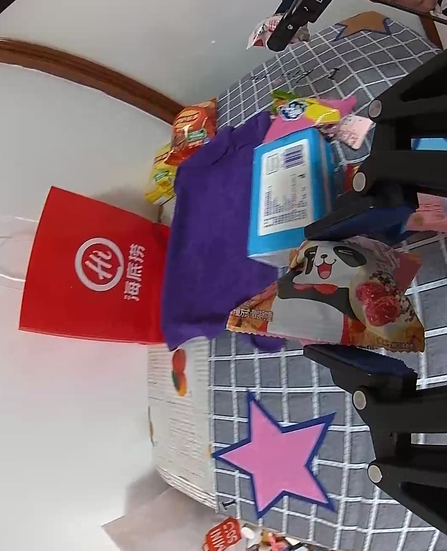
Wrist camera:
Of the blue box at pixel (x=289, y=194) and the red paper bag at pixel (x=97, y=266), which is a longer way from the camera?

the red paper bag

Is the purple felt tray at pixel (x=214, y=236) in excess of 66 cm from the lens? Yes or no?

no

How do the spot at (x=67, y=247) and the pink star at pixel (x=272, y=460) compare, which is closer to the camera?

the pink star at pixel (x=272, y=460)

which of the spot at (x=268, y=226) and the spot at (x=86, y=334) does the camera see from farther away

the spot at (x=86, y=334)

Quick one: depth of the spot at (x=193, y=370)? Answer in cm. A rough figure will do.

39 cm

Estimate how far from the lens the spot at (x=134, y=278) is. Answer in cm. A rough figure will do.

41 cm

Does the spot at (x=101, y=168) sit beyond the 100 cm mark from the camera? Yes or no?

no

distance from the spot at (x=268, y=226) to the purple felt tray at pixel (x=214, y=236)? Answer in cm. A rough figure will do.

16 cm

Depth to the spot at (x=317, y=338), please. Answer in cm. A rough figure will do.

8 cm

